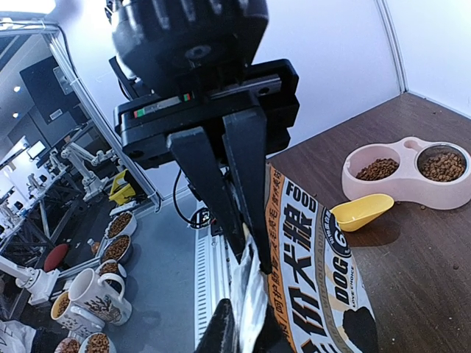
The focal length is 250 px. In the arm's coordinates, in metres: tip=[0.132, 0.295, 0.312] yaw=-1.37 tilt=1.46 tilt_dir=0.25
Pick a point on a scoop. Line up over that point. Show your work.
Scoop: at (355, 213)
Where the gripper would land: (243, 308)
Offset right in the image ≈ 0.117 m
Offset up in the image ≈ 0.273 m
Image right, in the arm's axes = (cos(yaw), sin(yaw)) = (cos(-1.37), sin(-1.37)) = (0.199, -0.980)
Image up, in the arm's axes = (-sin(yaw), cos(yaw)) = (0.980, 0.199)
Move = offset right × image right + offset up × image up = 0.117 × (0.199, -0.980) + 0.273 × (0.980, 0.199) = (0.291, -0.060) m
Goal = tip + move = (0.132, 0.295) + (0.291, -0.060) = (0.423, 0.235) m
Length of the move = √(0.291² + (-0.060)²) = 0.297 m
Lined up before moving (within 0.02 m)? 0.297 ≥ 0.02, so no
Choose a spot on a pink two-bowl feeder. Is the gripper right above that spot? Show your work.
Pink two-bowl feeder: at (406, 185)
Where the gripper would land: (243, 308)
Offset right in the image ≈ 0.236 m
Offset up in the image ≈ 0.287 m
Image right, in the arm's axes = (cos(yaw), sin(yaw)) = (cos(-1.37), sin(-1.37)) = (0.199, -0.980)
Image up, in the arm's axes = (-sin(yaw), cos(yaw)) = (0.980, 0.199)
Move = offset right × image right + offset up × image up = 0.236 × (0.199, -0.980) + 0.287 × (0.980, 0.199) = (0.328, -0.174) m
Goal = tip + move = (0.132, 0.295) + (0.328, -0.174) = (0.460, 0.121) m
Length of the move = √(0.328² + (-0.174)²) = 0.371 m
Lined up (within 0.02 m)? 0.371 ≥ 0.02, so no
